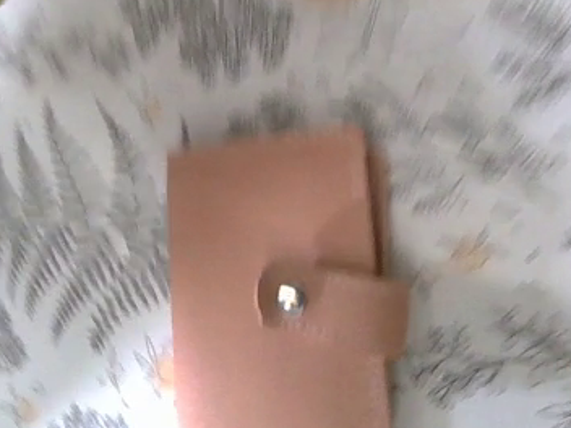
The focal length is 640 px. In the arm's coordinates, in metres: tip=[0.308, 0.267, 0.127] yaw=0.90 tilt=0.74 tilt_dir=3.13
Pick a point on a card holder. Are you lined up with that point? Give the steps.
Card holder: pixel (284, 299)
Where the gripper would land if lowered vertically: (442, 283)
Gap right in the image: about -0.045 m
Gap up in the image: about -0.005 m
Image right, in the arm's axes = (cos(yaw), sin(yaw)) = (cos(0.90), sin(0.90)) = (0.622, 0.783)
Image up, in the arm's axes = (-sin(yaw), cos(yaw)) = (-0.783, 0.622)
Move = gap right * image right + gap up * image up = -0.045 * (0.622, 0.783) + (-0.005) * (-0.783, 0.622) = (-0.024, -0.038) m
New position = tip + move = (0.308, 0.267) + (-0.024, -0.038) = (0.284, 0.229) m
Length of the move = sqrt((-0.024)^2 + (-0.038)^2) = 0.045 m
Lined up (within 0.02 m)? 0.045 >= 0.02, so no
